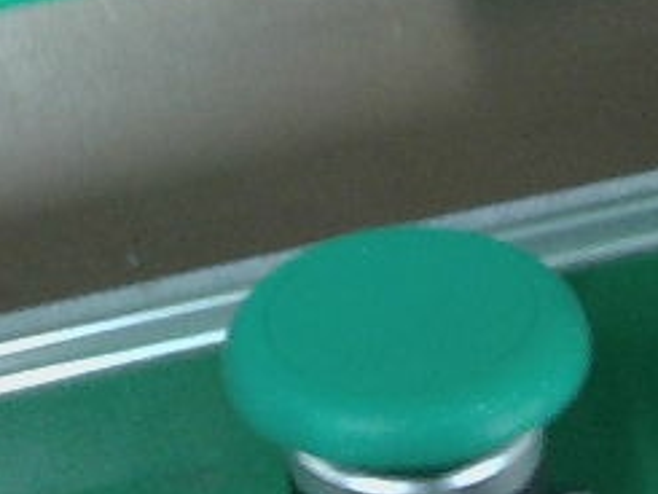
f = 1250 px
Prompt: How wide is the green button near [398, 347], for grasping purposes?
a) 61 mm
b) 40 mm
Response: b

